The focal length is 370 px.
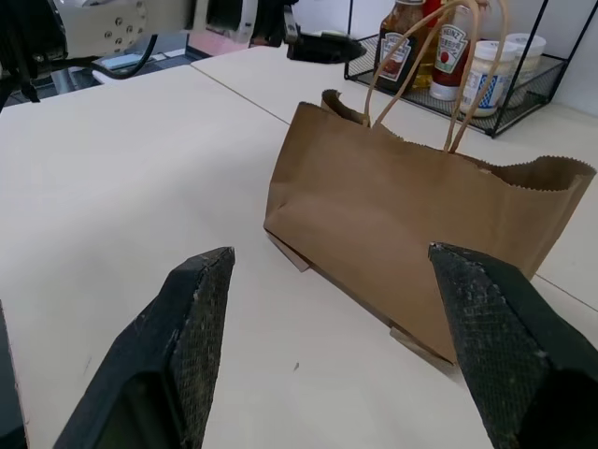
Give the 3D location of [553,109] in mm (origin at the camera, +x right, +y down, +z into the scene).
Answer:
(440, -193, 618)

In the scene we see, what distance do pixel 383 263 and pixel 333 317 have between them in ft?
0.20

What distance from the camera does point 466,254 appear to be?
0.09 m

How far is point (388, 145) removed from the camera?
28.3cm

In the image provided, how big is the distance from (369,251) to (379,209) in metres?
0.04

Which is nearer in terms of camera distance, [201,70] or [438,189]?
[438,189]

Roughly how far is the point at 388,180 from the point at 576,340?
0.765 feet

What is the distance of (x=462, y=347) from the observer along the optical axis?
84mm

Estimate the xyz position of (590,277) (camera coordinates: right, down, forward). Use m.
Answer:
(0.278, 0.051, 0.341)

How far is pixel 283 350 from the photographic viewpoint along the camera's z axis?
0.28 metres

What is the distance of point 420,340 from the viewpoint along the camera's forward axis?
0.902ft

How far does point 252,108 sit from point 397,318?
440 mm

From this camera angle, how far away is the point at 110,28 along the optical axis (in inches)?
10.77

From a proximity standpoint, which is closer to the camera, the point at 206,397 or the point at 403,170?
the point at 206,397

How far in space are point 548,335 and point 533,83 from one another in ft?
2.31

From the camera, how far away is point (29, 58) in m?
0.25

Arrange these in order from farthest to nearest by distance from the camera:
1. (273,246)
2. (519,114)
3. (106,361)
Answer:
(519,114)
(273,246)
(106,361)

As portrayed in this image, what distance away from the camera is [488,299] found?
7.3 centimetres

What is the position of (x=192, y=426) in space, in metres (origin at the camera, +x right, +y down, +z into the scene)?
(-0.019, 0.038, 0.069)

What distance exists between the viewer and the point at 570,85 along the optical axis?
608 mm

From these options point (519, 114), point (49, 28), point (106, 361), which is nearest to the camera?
point (106, 361)

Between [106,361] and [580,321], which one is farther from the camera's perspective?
[580,321]

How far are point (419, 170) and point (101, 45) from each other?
257 mm
